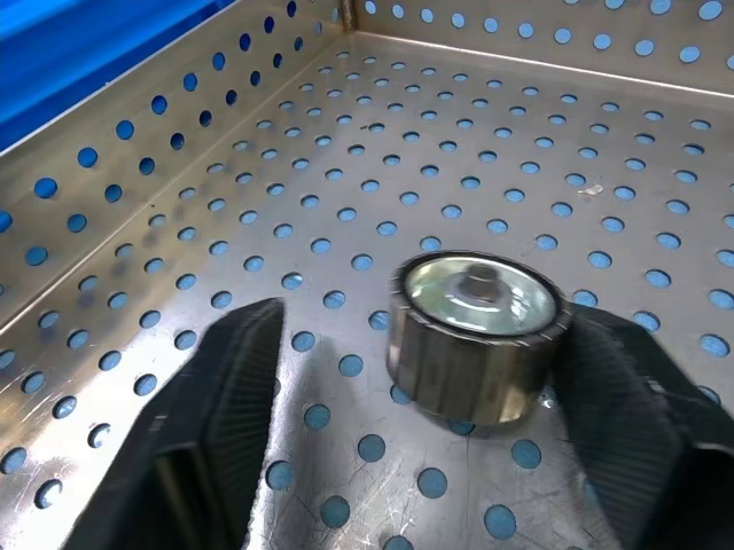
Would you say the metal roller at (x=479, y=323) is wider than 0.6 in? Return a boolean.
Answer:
true
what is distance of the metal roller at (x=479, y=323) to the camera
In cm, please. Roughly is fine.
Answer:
roughly 9 cm
